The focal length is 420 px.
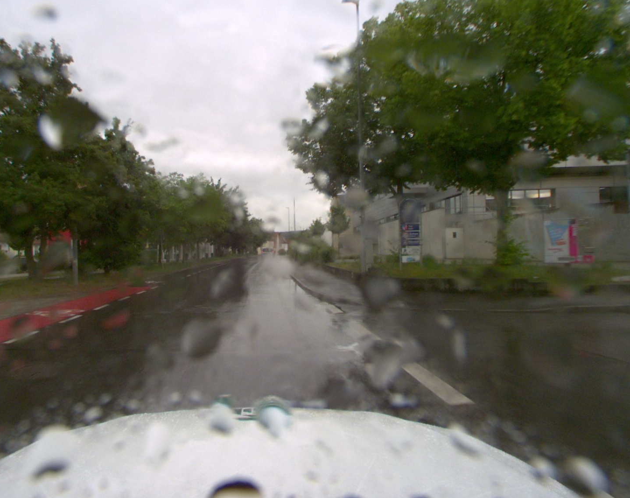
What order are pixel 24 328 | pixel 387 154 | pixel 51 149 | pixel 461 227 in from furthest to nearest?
pixel 461 227 > pixel 387 154 > pixel 51 149 > pixel 24 328

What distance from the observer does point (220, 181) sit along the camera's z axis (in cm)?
6075

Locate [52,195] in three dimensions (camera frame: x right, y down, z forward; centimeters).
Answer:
(-877, -177, 1288)

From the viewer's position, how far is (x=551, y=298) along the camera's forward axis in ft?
33.8

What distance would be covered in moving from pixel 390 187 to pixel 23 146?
14.4 metres

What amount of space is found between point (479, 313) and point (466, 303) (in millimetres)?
1249

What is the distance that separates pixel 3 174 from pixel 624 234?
76.0ft

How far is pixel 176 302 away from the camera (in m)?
11.8

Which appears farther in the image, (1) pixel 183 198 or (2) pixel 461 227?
(2) pixel 461 227

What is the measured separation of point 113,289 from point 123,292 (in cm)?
118

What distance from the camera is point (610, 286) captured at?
10581 mm

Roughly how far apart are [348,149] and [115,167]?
9.23m

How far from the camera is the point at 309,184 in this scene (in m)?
19.0

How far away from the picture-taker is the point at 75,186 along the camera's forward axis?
1360 centimetres

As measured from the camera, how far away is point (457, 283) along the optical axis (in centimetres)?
1194

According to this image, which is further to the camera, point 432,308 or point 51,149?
point 51,149

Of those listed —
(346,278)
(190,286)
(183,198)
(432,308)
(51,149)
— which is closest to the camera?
(432,308)

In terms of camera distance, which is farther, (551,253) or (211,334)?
(551,253)

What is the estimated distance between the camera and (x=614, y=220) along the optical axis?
19.5 m

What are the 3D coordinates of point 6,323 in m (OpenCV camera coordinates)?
(-6.54, 1.56, 8.06)

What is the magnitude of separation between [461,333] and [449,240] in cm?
2440

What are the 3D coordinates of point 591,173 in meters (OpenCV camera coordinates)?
(19.61, -5.43, 34.62)

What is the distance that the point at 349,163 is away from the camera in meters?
17.0
